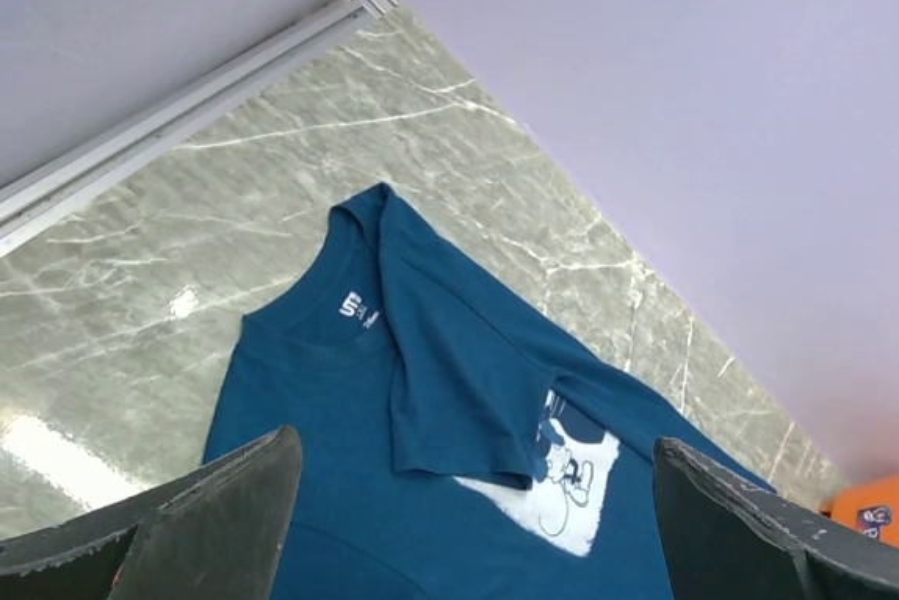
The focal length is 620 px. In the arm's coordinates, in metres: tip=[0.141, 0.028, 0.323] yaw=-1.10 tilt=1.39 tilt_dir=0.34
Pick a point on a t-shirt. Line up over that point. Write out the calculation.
T-shirt: at (475, 513)
Where the gripper would land: (184, 584)
Gap right in the image ≈ 0.212 m
Gap up in the image ≈ 0.079 m
Image right, in the arm's axes = (cos(yaw), sin(yaw)) = (cos(-1.10), sin(-1.10)) = (0.454, -0.891)
Image up, in the arm's axes = (-sin(yaw), cos(yaw)) = (0.891, 0.454)
Move = gap right × image right + gap up × image up = 0.212 × (0.454, -0.891) + 0.079 × (0.891, 0.454) = (0.167, -0.153) m
New position = tip + move = (0.141, 0.028) + (0.167, -0.153) = (0.308, -0.125) m
Length of the move = √(0.167² + (-0.153)²) = 0.226 m
Lined up already (within 0.02 m)? 0.226 ≥ 0.02, so no
